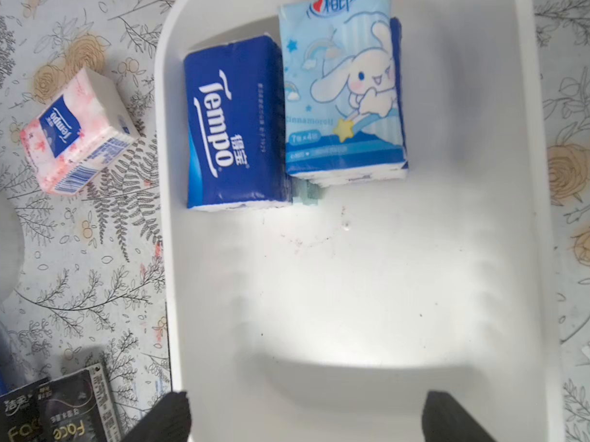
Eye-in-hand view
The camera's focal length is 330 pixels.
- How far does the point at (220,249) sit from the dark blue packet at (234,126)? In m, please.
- 0.074 m
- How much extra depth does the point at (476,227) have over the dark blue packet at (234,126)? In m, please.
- 0.025 m
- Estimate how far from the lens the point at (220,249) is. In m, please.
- 0.197 m
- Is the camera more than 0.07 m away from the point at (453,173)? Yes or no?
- yes
